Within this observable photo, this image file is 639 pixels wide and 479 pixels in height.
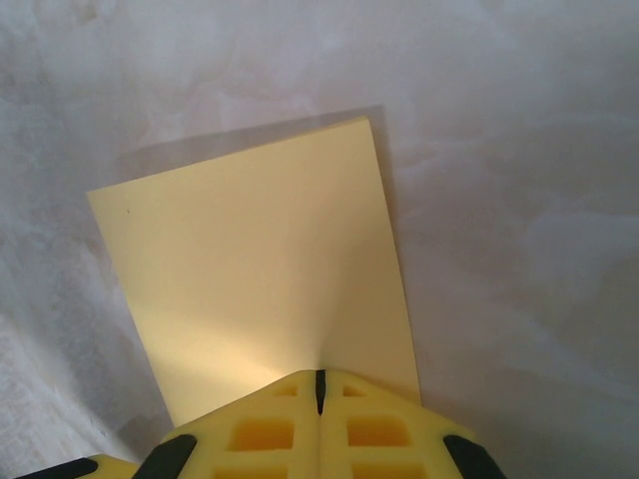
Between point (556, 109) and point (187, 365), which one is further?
point (187, 365)

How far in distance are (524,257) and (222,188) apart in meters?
0.07

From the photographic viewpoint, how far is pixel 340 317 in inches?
3.40

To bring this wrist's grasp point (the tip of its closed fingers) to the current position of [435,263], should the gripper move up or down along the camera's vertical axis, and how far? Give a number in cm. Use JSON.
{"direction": "up", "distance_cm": 3.2}

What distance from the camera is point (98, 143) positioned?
12.4cm

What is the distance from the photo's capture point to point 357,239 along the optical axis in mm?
79

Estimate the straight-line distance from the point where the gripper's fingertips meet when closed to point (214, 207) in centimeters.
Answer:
5.3

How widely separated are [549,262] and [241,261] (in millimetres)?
68

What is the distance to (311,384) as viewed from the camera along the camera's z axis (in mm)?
82

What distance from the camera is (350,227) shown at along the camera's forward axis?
0.08 meters

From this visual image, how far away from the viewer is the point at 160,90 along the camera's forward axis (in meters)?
0.10

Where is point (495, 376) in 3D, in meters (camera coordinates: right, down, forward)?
(0.032, 0.024, 0.071)

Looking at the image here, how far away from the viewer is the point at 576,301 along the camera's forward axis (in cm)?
6.0

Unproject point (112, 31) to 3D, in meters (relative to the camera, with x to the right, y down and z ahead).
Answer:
(-0.056, -0.058, 0.105)

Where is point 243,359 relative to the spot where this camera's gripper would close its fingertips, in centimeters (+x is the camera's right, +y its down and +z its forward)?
(-2.2, -0.3, 1.7)

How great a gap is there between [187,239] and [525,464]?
94 mm

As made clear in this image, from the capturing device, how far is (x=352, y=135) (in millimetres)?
73

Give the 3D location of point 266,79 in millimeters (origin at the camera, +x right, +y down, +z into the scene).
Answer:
(-11, -34, 82)

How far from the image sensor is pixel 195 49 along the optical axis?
0.297 ft

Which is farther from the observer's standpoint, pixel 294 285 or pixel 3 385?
pixel 3 385

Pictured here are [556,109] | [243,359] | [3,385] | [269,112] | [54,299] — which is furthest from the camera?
[3,385]

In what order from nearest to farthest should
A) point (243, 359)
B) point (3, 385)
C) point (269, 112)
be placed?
point (269, 112) → point (243, 359) → point (3, 385)

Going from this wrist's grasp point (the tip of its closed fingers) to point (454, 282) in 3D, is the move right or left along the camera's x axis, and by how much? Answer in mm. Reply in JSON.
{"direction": "right", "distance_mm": 24}

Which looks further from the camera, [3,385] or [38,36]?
[3,385]

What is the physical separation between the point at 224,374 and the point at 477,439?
0.07 m

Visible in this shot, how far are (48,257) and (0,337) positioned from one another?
0.12m

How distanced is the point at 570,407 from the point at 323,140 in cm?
6.4
